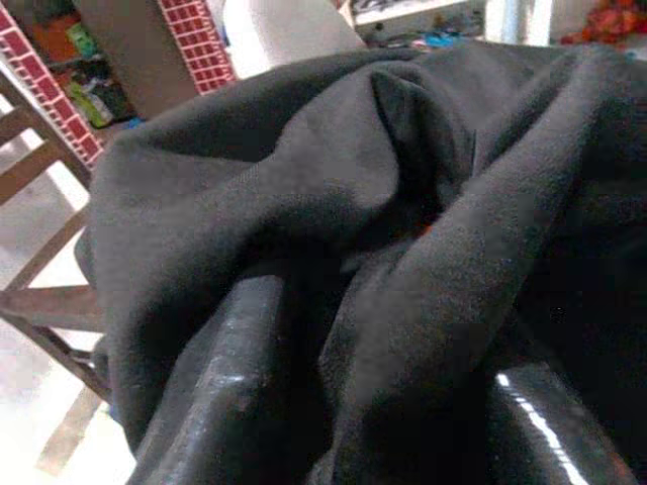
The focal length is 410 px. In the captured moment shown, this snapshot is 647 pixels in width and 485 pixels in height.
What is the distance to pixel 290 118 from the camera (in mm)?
116

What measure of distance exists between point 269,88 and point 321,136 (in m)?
0.031

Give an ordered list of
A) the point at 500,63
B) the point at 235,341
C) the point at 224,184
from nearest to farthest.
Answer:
the point at 235,341, the point at 224,184, the point at 500,63

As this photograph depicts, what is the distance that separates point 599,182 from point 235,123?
87 mm

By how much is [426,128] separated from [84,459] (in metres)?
1.122

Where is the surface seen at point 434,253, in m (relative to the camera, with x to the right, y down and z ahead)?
(0.015, 0.002, 0.060)

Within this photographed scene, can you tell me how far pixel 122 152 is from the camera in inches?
4.12

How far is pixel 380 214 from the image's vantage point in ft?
0.282

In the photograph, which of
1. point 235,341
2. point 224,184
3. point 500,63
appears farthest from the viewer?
point 500,63

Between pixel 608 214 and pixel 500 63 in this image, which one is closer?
pixel 608 214

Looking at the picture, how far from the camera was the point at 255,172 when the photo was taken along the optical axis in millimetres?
85

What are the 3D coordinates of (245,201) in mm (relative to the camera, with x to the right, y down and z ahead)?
(-16, -8, 78)

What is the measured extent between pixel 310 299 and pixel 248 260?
0.015 metres

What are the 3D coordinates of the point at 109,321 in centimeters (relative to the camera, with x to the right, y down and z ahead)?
(-4.2, 1.5, 7.9)

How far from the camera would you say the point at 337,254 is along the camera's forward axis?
0.276ft

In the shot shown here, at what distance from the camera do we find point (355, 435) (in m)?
0.062

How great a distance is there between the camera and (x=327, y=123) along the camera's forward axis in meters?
0.099

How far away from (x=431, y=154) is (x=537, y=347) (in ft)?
0.172

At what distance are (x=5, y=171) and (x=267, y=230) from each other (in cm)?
96.9

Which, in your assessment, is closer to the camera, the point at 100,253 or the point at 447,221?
the point at 447,221

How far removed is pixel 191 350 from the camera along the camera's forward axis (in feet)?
0.221

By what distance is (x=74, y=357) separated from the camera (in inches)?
33.48

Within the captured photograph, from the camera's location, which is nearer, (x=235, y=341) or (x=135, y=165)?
(x=235, y=341)
